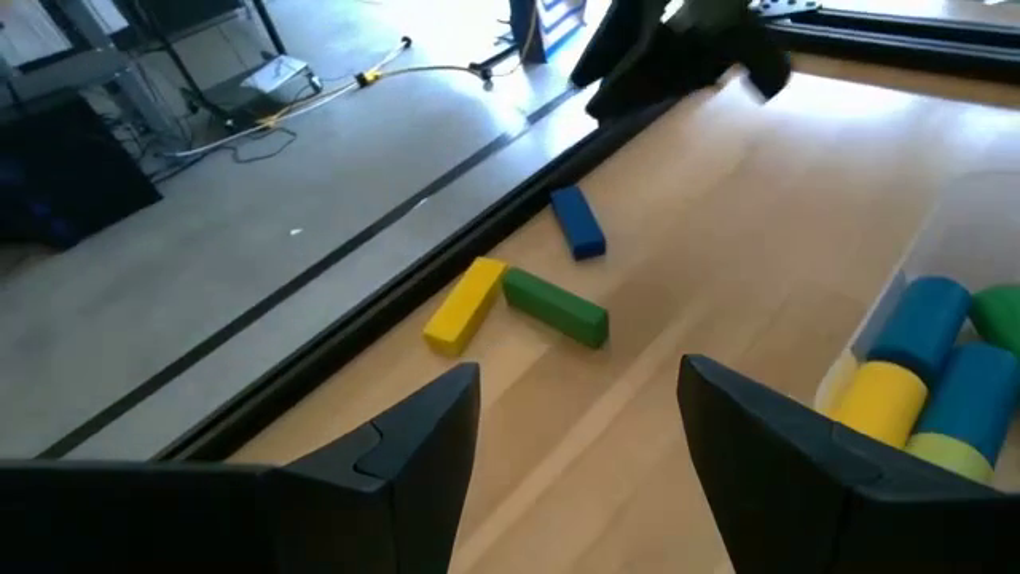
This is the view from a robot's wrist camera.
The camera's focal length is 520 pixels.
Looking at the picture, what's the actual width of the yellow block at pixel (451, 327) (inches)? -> roughly 1.1 inches
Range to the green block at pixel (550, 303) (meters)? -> roughly 0.325 meters
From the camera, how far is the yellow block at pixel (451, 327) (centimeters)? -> roughly 33.3 centimeters
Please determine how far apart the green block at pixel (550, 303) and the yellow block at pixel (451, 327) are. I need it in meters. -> roughly 0.065 meters
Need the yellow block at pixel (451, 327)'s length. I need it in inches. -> roughly 3.1 inches
